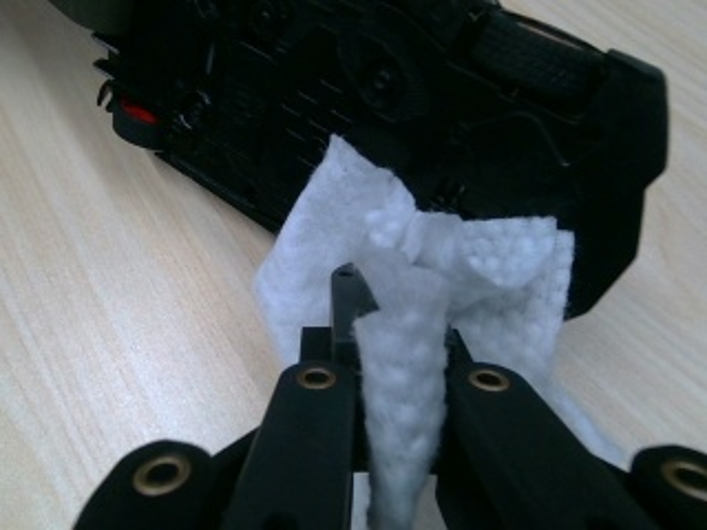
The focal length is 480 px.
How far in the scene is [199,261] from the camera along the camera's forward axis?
13.4 centimetres

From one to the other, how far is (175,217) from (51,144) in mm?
56

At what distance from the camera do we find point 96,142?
0.155 m

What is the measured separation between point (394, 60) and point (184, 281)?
0.080m

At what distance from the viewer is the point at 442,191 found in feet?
0.352

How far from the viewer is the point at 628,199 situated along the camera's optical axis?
0.306 ft

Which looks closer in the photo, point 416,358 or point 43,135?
point 416,358

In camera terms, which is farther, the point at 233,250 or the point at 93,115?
the point at 93,115

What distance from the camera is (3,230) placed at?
13.8cm

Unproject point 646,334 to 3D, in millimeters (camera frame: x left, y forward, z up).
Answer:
(-74, 125, -18)

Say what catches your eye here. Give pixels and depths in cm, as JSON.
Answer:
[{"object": "crumpled white wet wipe", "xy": [423, 266], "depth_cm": 8.5}]

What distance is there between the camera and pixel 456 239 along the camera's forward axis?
3.40 inches

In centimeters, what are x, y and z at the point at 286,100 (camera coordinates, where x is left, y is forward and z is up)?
(1.6, 11.1, 3.8)

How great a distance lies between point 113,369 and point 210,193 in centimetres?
5.8

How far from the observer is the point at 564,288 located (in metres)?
0.089

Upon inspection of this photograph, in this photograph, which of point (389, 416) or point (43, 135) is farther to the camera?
point (43, 135)

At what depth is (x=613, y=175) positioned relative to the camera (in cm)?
9.2

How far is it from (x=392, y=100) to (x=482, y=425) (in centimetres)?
6.8
